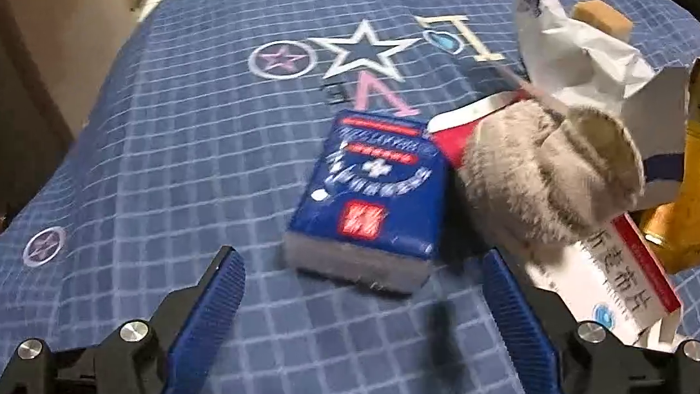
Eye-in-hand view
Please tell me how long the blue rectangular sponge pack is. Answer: 7.9 centimetres
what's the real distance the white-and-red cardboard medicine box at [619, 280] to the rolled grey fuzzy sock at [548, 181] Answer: 6.8 centimetres
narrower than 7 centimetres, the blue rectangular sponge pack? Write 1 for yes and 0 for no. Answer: 1
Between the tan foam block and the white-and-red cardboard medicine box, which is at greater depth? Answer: the tan foam block
